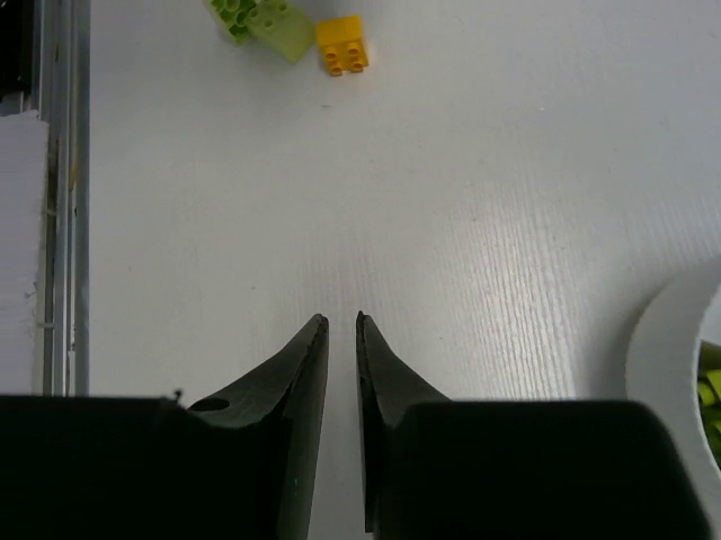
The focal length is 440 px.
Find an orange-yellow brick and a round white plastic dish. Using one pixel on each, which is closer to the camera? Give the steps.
Orange-yellow brick: at (339, 36), depth ≈ 30.2 cm
Round white plastic dish: at (661, 365), depth ≈ 19.5 cm
Depths: 19.5 < 30.2
Answer: round white plastic dish
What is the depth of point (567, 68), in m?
0.300
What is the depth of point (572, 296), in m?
0.272
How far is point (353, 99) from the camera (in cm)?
32.6
